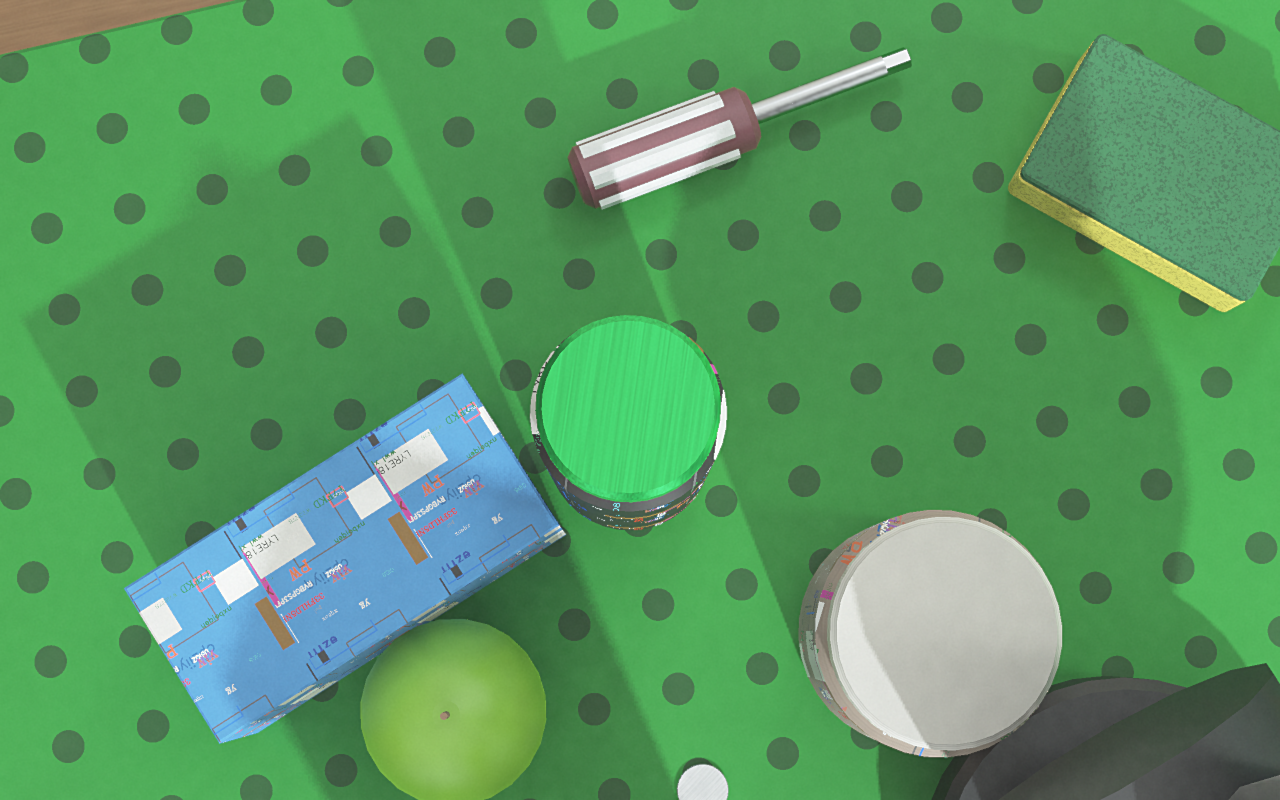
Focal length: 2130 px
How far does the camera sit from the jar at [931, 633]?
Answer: 684 mm
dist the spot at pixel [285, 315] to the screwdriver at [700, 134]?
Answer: 169 mm
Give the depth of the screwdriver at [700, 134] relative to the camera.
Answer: 775 mm
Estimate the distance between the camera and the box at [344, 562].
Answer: 711 mm
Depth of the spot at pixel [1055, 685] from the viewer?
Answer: 769 mm
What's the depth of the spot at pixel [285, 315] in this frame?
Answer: 793 mm
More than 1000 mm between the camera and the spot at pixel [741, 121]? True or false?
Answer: false
